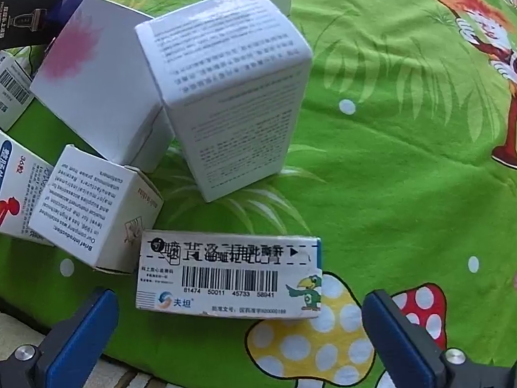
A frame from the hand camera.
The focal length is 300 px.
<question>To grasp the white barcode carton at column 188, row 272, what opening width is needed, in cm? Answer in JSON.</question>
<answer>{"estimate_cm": 3.3}</answer>
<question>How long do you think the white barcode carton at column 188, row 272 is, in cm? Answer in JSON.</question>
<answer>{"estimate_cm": 7.2}</answer>
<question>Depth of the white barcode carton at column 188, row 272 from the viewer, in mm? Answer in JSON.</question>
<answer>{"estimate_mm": 114}</answer>
